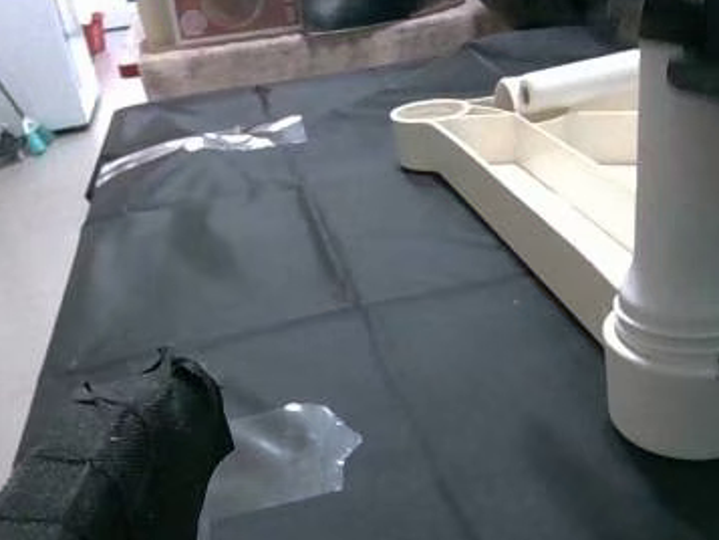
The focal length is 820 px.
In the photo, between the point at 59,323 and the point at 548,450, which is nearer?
the point at 548,450

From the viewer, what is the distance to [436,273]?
0.418 m

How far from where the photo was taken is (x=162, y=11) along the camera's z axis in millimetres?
1192

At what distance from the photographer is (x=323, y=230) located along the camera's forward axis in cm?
49.2

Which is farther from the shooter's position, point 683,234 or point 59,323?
point 59,323

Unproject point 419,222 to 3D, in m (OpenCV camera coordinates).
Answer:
(0.035, -0.027, 0.479)

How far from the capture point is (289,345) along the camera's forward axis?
0.372 meters

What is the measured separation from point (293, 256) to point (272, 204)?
92 mm

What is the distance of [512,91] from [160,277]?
0.793 feet

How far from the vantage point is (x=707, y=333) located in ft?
0.791

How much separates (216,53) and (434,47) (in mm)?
311

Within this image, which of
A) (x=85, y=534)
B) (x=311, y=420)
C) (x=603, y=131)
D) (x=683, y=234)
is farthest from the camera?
(x=603, y=131)

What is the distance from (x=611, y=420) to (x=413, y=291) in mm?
144

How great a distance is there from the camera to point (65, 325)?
42.5 centimetres

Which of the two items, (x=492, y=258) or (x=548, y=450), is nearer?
(x=548, y=450)

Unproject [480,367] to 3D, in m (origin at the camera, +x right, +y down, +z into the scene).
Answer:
(0.049, 0.040, 0.331)

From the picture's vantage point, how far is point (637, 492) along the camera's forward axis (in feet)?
0.817

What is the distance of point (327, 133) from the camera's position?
67.3cm

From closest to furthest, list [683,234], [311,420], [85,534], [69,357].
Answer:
[85,534] < [683,234] < [311,420] < [69,357]

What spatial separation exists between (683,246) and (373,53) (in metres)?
1.014

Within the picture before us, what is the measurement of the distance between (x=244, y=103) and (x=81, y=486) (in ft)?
2.527

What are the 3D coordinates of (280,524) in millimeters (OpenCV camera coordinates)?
(-25, 82, 262)

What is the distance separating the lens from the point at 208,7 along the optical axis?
1.185 metres
